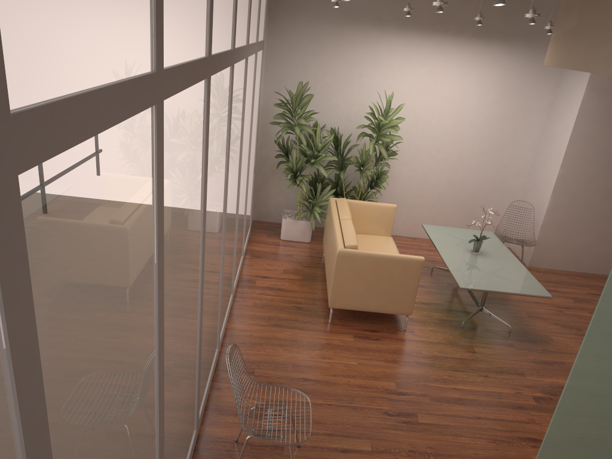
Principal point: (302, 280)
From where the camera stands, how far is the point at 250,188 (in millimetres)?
6631

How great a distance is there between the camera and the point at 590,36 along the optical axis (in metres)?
3.32

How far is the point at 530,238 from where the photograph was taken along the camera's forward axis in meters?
7.48

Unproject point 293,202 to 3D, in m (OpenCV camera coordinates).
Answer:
(-0.12, -1.16, 7.81)

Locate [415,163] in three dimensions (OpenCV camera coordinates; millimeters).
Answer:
(1619, -1680, 7558)

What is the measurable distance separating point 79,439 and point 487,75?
7198 mm

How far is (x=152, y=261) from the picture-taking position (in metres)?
1.91

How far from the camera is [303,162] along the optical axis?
24.8 ft

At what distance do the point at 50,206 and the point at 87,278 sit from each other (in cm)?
28

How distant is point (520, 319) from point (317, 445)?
328cm

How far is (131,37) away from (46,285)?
0.76 meters

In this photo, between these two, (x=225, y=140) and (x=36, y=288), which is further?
(x=225, y=140)

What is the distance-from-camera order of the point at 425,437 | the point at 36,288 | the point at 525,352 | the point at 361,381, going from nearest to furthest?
1. the point at 36,288
2. the point at 425,437
3. the point at 361,381
4. the point at 525,352

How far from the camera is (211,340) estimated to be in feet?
13.1

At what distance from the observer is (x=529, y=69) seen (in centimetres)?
701

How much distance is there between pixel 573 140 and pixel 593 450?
4.63 m

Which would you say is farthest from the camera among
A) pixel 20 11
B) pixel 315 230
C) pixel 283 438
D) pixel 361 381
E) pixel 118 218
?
pixel 315 230

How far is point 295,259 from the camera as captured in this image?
6.78 metres

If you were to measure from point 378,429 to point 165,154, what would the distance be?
2829 millimetres

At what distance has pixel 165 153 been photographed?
194 centimetres

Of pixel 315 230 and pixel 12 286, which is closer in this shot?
pixel 12 286

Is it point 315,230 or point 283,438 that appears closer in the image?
point 283,438

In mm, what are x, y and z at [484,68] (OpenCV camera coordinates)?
(2432, -2821, 7010)
